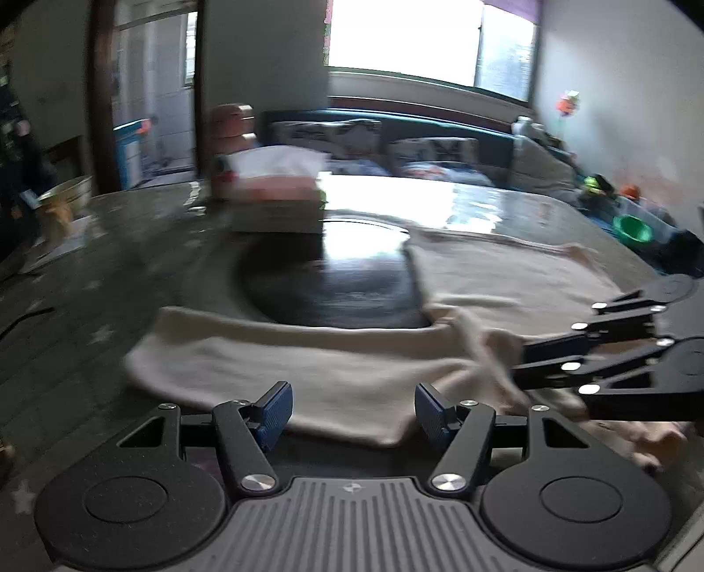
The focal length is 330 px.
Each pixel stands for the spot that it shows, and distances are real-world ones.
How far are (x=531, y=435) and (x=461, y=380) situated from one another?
4.91 inches

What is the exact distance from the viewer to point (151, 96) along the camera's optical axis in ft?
8.618

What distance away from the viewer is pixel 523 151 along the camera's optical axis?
182.1cm

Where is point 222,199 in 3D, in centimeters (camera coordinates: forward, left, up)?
(45.0, 20.1, 17.0)

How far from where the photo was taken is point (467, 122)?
205.7 cm

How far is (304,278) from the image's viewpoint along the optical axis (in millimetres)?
304

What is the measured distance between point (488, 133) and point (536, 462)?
7.450 feet

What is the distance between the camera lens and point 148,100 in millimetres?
2615

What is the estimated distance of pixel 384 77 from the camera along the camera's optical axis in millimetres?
2042

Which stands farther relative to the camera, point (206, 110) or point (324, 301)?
point (206, 110)

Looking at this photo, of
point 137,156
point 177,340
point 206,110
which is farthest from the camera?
point 137,156

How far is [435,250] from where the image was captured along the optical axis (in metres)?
0.356

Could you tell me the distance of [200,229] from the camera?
0.370 m

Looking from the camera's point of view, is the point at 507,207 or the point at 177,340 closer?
the point at 177,340

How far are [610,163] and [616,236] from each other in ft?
2.665

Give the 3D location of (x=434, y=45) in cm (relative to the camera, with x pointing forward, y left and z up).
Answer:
(200.4, -66.7, 223.3)

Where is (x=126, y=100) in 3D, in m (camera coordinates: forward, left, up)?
(2.401, 2.552, 2.356)

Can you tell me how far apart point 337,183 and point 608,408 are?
522 millimetres

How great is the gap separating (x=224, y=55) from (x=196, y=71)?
0.613 feet

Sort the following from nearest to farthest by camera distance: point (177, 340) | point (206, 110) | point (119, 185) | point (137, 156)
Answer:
point (177, 340) → point (206, 110) → point (119, 185) → point (137, 156)

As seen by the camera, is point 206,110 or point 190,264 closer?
point 190,264

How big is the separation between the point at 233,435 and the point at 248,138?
1.561 feet

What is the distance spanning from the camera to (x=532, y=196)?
647mm
